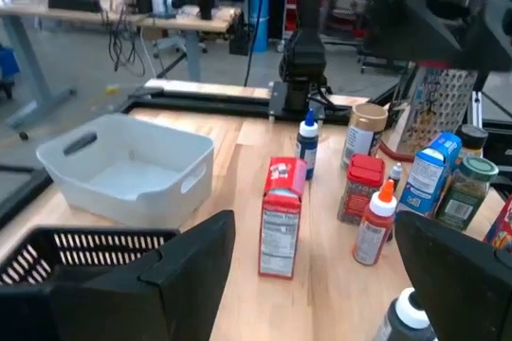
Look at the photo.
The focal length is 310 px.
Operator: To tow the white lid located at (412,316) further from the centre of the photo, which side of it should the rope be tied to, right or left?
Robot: Right
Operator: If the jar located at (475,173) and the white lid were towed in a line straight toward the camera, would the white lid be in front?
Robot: Yes
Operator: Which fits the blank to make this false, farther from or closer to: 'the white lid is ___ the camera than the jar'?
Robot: Farther from
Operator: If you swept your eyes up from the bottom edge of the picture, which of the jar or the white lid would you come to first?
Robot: The white lid
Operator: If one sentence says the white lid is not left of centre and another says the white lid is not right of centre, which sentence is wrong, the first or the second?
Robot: The second
